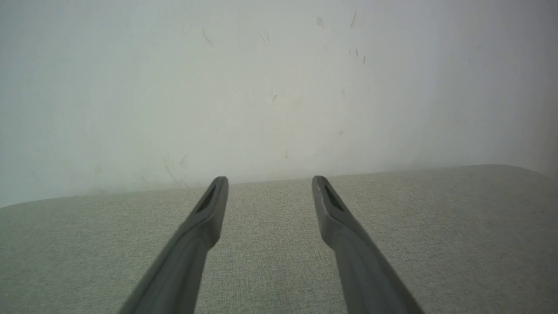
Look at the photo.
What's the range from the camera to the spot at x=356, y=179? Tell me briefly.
Depth: 13.9 inches.
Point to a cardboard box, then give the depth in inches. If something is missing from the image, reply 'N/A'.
N/A
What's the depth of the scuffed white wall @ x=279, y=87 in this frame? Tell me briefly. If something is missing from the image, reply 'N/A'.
It's 16.5 inches away.
